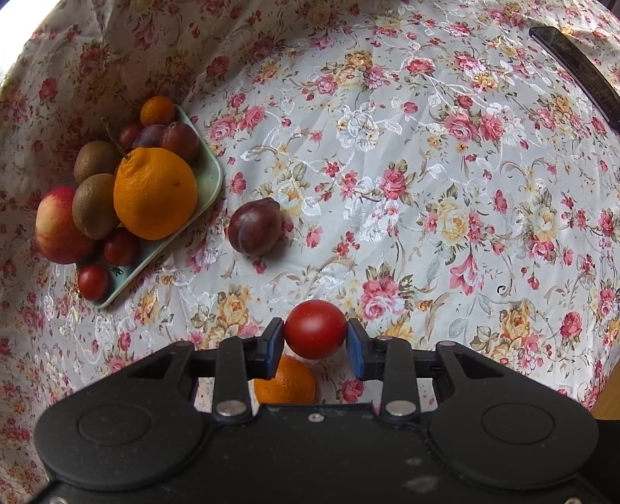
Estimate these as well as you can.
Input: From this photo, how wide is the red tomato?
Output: 29 millimeters
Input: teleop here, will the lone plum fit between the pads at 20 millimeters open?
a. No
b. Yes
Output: a
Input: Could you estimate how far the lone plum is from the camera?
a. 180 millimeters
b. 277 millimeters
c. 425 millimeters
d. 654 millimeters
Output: a
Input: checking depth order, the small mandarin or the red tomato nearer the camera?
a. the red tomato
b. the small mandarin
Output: a
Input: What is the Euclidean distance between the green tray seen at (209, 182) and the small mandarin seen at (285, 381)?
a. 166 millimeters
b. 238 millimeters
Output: a
